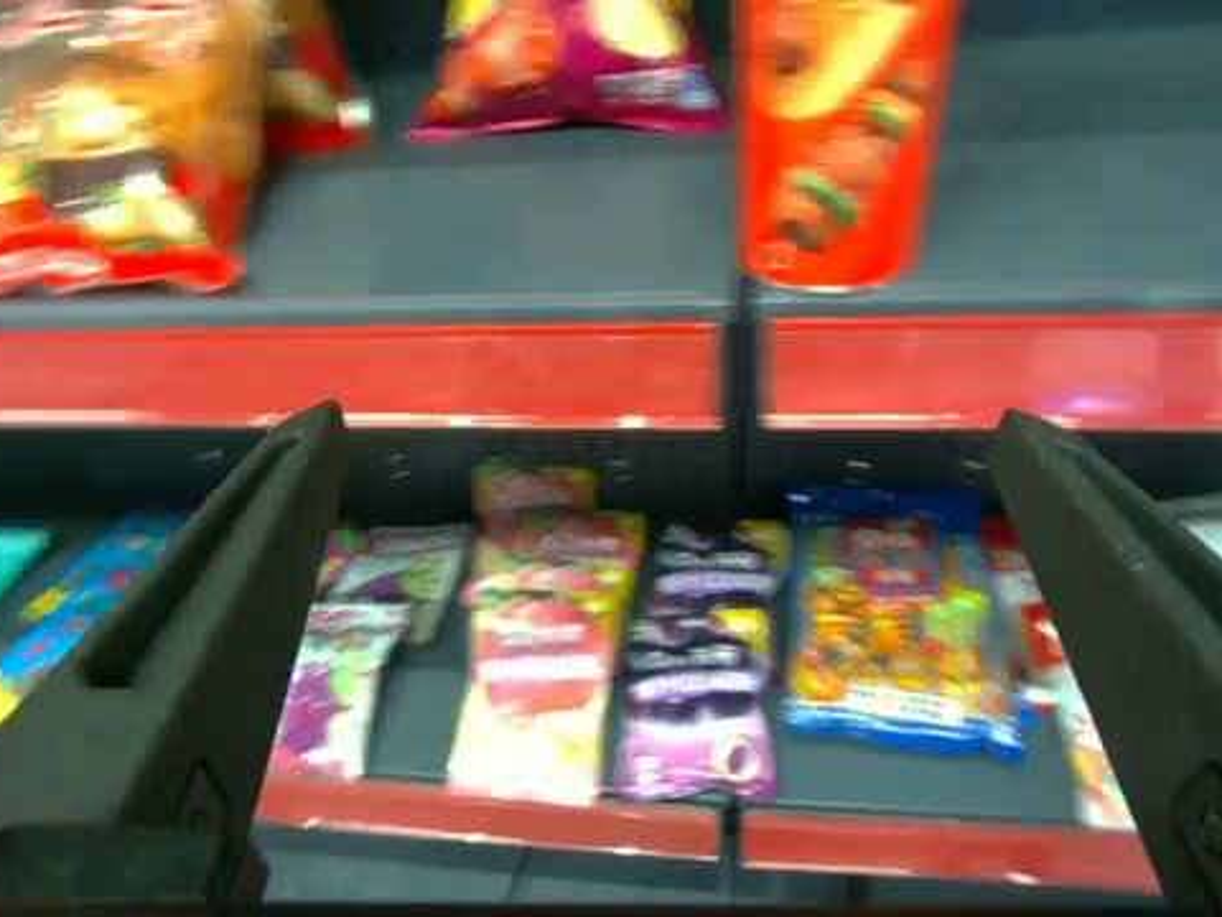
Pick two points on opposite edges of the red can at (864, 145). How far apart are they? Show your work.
Actual size: about 6.3 cm
Edges: (744, 145), (935, 145)
Apparent size = 935 - 744 = 191 px
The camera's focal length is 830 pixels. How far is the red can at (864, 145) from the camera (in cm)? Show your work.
Depth = focal length * actual size / apparent size = 830 * 6.3 / 191 = 27.4 cm
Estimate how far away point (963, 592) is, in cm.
64.7
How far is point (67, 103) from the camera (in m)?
0.359
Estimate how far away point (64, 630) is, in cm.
73.0
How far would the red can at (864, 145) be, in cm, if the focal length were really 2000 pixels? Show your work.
Depth = focal length * actual size / apparent size = 2000 * 6.3 / 191 = 66.0 cm
